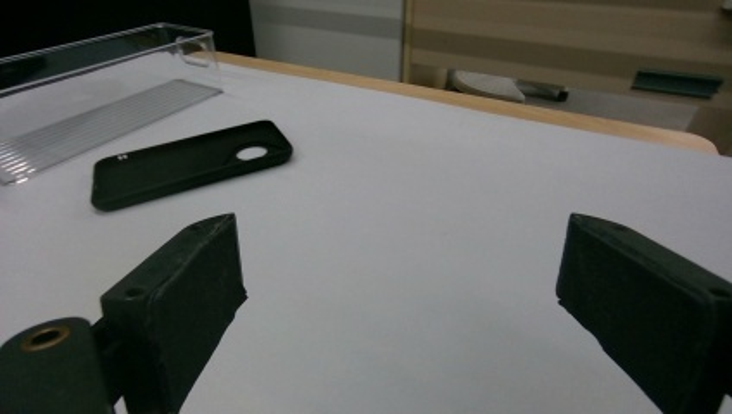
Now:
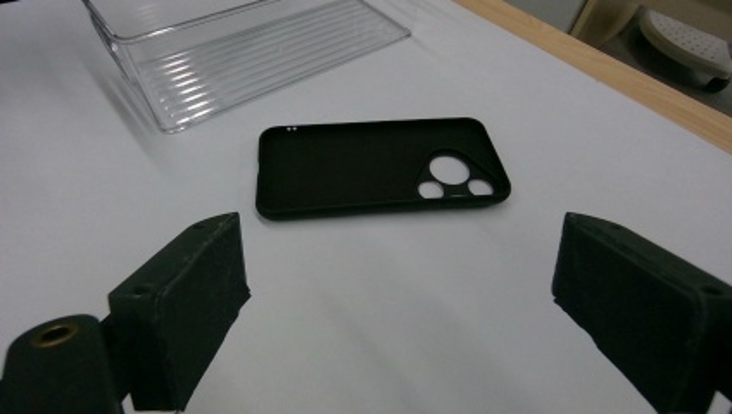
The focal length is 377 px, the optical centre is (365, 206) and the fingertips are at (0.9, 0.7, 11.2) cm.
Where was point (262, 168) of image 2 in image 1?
[97, 182]
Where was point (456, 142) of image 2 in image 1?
[256, 137]
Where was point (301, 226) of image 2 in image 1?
[131, 208]
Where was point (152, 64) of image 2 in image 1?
out of view
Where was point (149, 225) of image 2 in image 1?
out of view
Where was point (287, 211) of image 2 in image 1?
[118, 198]
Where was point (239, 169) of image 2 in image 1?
[77, 191]
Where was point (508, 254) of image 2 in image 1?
[298, 184]
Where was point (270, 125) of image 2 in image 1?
[102, 157]
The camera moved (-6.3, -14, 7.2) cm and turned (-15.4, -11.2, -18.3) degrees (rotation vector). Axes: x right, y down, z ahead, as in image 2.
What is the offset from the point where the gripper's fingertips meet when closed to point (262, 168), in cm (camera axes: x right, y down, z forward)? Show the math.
Match in image 1: (97, 182)
Lens distortion: small
With the camera's turn undone = (97, 182) rotated by (15.4, 11.2, 18.3) degrees = (214, 14)
Disparity in y = 14 − 168 = -154 px
Pixels from centre = 14 − 206 = -192 px
Depth = (focal length × move down − pixels from centre × move ahead) ÷ disparity = (377 × (-14) − (-192) × 7.2) ÷ (-154) = (-5278 − (-1382.4)) ÷ (-154) = -3895.6 ÷ (-154) = 25.3 cm
Right of the camera = (x − centre x) × depth ÷ focal length = (262 − 365) × 25.3 ÷ 377 = -6.9 cm
Down from the camera = (y − centre y) × depth ÷ focal length = (168 − 206) × 25.3 ÷ 377 = -2.6 cm
From the fingertips = (right, down, depth) − fingertips = (-6.9, -2.6, 25.3) − (0.9, 0.7, 11.2) = (-7.8, -3.3, 14.1) cm
Is that point where the fingertips would close? no
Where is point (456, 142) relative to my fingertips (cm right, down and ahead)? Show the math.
Match in image 1: (256, 137)
Lens distortion: small
With the camera's turn undone = (256, 137) rotated by (15.4, 11.2, 18.3) degrees = (370, 7)
Disparity in y = 7 − 142 = -135 px
Pixels from centre = 7 − 206 = -199 px
Depth = (focal length × move down − pixels from centre × move ahead) ÷ disparity = (377 × (-14) − (-199) × 7.2) ÷ (-135) = (-5278 − (-1432.8)) ÷ (-135) = -3845.2 ÷ (-135) = 28.5 cm
Right of the camera = (x − centre x) × depth ÷ focal length = (456 − 365) × 28.5 ÷ 377 = 6.9 cm
Down from the camera = (y − centre y) × depth ÷ focal length = (142 − 206) × 28.5 ÷ 377 = -4.8 cm
From the fingertips = (right, down, depth) − fingertips = (6.9, -4.8, 28.5) − (0.9, 0.7, 11.2) = (6.0, -5.5, 17.3) cm
Is that point where the fingertips would close? no
